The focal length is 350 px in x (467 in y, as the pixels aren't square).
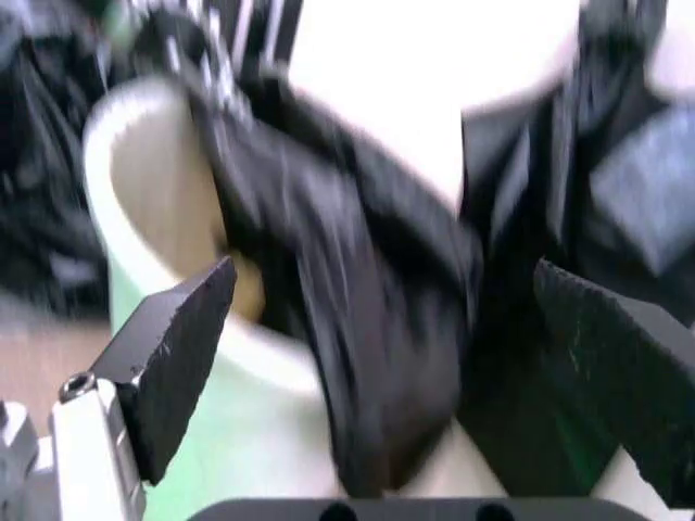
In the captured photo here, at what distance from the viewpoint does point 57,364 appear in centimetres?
57.7

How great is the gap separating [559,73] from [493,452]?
34.0 centimetres

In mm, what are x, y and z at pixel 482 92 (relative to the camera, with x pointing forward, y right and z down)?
(472, 186, -171)

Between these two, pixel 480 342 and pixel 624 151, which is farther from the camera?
pixel 480 342

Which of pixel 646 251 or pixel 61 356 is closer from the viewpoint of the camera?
pixel 646 251

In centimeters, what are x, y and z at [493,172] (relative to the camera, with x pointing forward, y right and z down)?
(37.5, 15.9, -7.3)

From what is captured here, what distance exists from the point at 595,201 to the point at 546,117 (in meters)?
0.102

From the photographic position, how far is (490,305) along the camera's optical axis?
38.1 cm

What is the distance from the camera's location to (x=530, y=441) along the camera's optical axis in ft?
1.234

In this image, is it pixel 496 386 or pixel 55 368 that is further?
pixel 55 368

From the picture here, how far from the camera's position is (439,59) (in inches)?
20.24

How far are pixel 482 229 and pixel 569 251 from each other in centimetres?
8.2

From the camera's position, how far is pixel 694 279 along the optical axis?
0.267 meters

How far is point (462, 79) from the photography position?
493mm

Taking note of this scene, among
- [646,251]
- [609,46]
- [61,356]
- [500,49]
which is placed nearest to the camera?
[646,251]

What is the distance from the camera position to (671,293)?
28.0cm

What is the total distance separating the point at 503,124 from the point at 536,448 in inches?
10.30

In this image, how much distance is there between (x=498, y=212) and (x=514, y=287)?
2.42 inches

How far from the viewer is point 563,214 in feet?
1.134

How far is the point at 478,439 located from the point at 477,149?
0.255m

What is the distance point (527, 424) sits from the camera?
37.9 cm

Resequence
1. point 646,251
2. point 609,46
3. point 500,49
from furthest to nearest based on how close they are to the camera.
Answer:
point 500,49 > point 609,46 > point 646,251

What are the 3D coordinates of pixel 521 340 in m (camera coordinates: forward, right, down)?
(0.381, 0.193, 0.063)
